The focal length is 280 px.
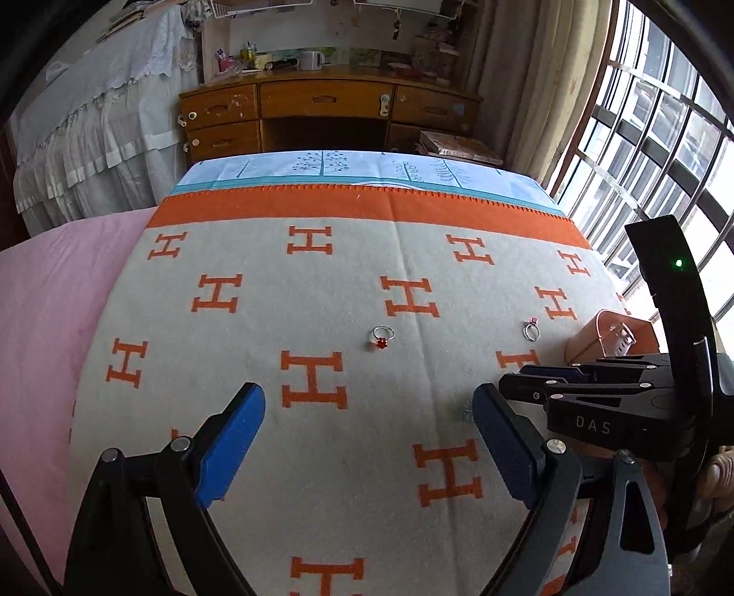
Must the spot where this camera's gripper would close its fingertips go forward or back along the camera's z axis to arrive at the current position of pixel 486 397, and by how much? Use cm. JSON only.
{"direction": "back", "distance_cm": 3.0}

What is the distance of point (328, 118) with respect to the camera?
0.951 m

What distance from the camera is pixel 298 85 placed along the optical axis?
2.484 feet

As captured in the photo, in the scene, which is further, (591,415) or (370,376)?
(370,376)

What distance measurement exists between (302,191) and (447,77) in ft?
3.659

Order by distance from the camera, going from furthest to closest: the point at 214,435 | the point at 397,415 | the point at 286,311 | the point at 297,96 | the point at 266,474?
the point at 297,96 > the point at 286,311 > the point at 397,415 > the point at 266,474 > the point at 214,435

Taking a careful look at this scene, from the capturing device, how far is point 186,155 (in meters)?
0.939

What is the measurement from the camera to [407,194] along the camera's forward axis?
1.150 ft

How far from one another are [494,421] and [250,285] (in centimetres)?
22.2

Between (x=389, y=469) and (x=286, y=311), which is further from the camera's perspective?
(x=286, y=311)

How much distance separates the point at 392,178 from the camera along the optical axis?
1.238ft

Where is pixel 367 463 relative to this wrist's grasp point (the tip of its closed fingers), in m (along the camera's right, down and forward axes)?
(0.002, 0.065, 0.034)

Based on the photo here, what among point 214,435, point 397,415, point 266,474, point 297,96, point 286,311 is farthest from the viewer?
point 297,96

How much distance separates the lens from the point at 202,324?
0.213 meters

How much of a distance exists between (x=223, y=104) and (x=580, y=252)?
119.2 cm

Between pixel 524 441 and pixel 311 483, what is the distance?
0.447 feet

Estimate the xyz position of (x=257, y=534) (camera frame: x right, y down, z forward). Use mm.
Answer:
(-69, 143, 127)

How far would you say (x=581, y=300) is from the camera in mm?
271

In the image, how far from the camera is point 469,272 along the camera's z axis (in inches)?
10.81

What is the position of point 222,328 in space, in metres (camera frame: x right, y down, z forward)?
(-0.118, 0.014, 0.213)

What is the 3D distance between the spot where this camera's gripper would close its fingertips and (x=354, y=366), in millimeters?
76

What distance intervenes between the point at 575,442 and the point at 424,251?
0.240 metres

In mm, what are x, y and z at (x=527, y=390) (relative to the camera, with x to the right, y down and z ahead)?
(107, 53, 159)

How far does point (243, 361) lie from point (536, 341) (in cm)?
25.8

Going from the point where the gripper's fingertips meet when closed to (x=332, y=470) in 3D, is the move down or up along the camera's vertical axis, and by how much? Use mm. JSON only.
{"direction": "down", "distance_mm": 68}

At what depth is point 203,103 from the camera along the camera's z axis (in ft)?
2.407
